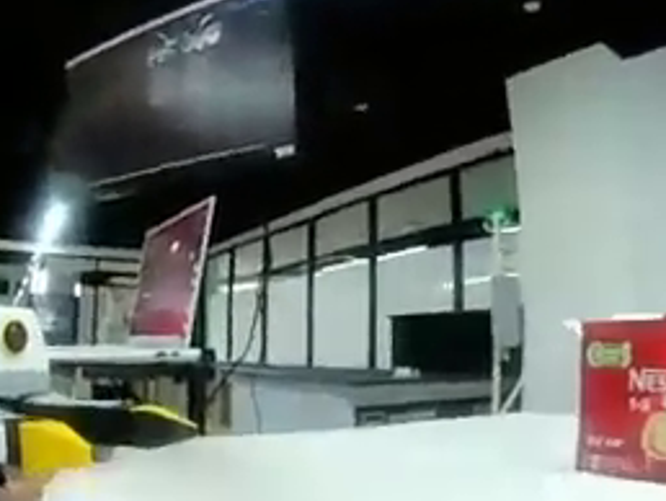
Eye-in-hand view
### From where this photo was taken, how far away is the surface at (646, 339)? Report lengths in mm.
498 millimeters

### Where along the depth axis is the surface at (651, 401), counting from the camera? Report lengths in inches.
19.0 inches

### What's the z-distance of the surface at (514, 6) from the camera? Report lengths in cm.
256.4 centimeters

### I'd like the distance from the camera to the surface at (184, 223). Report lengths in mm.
931 millimeters

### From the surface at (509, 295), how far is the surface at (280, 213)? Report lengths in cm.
374.7 centimeters

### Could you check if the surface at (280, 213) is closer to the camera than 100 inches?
No

